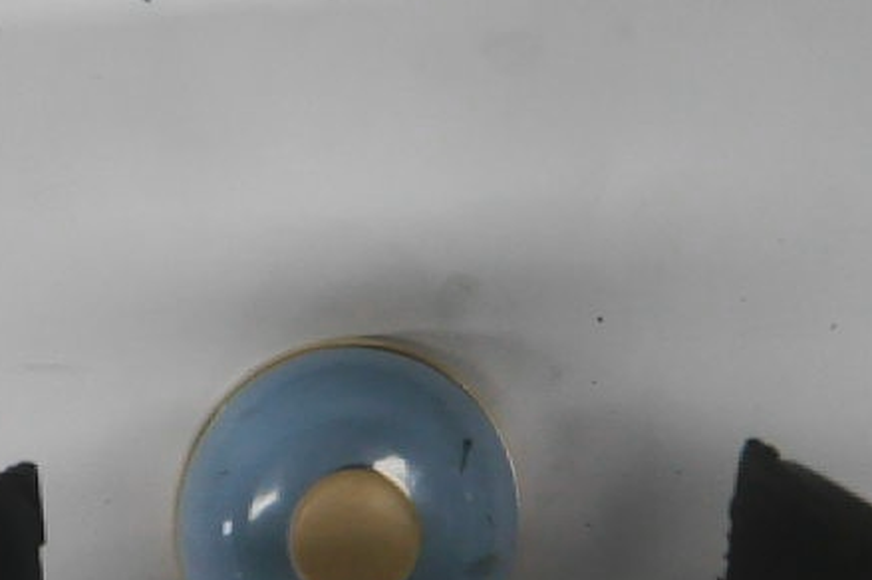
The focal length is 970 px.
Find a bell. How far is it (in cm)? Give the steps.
Pixel: (346, 515)
Opposite edges: (177, 517), (515, 517)
Size in pixels = 515 - 177 = 338 px
Real size ≈ 5.6 cm
Depth = focal length * real size / size in pixels = 970 * 5.6 / 338 = 16.1 cm
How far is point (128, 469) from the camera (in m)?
0.190
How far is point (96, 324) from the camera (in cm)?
19.4
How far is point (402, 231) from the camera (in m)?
0.199
